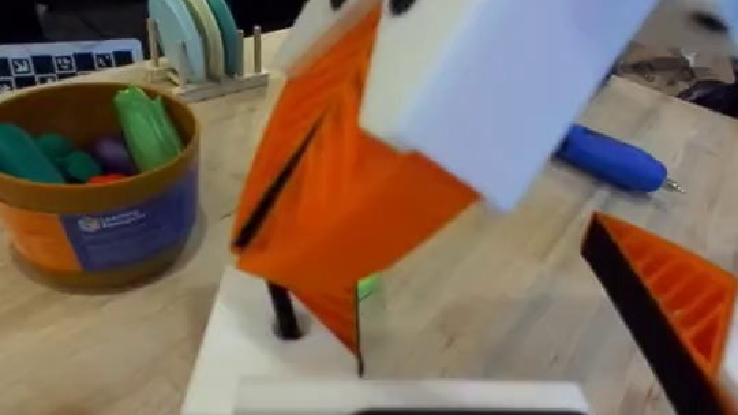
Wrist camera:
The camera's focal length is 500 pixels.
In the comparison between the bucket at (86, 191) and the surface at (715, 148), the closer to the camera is the bucket at (86, 191).
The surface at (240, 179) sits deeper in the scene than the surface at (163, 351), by 157 mm.
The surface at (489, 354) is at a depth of 353 mm.
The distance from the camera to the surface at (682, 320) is 100 mm.
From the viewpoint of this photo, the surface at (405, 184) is 103 mm away.
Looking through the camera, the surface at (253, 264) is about 116 mm away.
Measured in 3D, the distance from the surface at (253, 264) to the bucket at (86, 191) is 212 mm.
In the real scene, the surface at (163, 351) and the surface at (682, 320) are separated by 296 mm, point to point.
